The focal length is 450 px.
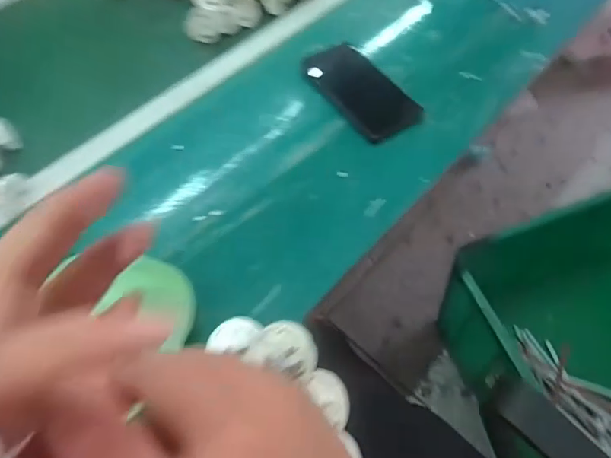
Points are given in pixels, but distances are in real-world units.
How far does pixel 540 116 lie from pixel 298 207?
1.384 meters

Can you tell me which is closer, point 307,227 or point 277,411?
point 277,411

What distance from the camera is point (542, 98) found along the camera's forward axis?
153.3 cm

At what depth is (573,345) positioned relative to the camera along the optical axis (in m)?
1.260

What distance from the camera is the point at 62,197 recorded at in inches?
6.13

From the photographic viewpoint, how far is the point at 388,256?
124.0 cm

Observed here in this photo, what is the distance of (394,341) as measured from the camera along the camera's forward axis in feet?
3.654

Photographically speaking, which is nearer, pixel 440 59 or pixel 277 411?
pixel 277 411

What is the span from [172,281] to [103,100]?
55.8 centimetres

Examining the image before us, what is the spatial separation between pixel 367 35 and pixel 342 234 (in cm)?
31.2

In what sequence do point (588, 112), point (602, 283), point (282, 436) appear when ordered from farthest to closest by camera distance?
point (588, 112) > point (602, 283) > point (282, 436)

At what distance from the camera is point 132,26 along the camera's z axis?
778mm

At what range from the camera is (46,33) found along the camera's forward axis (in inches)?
27.96

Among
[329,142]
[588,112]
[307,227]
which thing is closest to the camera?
[307,227]

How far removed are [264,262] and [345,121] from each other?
0.200 metres

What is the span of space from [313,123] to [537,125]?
49.98 inches

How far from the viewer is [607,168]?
130.3 centimetres

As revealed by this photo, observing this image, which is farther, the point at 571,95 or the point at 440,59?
the point at 571,95

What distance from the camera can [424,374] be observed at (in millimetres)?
1089

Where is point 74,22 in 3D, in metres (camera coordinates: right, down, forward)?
(-0.365, -0.331, 0.728)

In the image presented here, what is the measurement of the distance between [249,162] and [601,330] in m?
1.167

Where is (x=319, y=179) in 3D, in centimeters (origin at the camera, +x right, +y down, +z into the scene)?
(1.6, -5.3, 47.9)

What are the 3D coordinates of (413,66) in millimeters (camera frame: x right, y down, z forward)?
(142, -211, 561)
